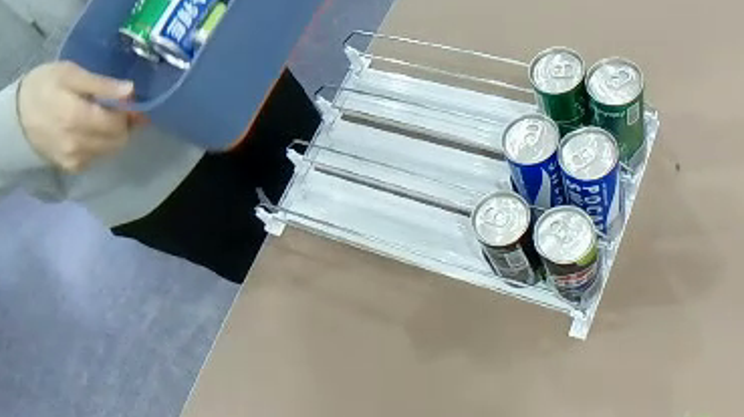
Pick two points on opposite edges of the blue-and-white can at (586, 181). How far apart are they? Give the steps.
True span ≈ 4.7 cm
Edge pixels: (565, 183), (619, 179)
Span in pixels = √((619 - 565)² + (183 - 179)²) = 54 px
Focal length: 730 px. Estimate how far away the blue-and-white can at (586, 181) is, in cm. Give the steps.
Distance from the camera = focal length · true span / span in pixels = 730 · 4.7 / 54 = 63.5 cm
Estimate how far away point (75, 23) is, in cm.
60.3
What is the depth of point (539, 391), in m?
0.67
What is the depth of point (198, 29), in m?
0.64
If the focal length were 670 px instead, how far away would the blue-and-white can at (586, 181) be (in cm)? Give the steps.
Distance from the camera = focal length · true span / span in pixels = 670 · 4.7 / 54 = 58.3 cm
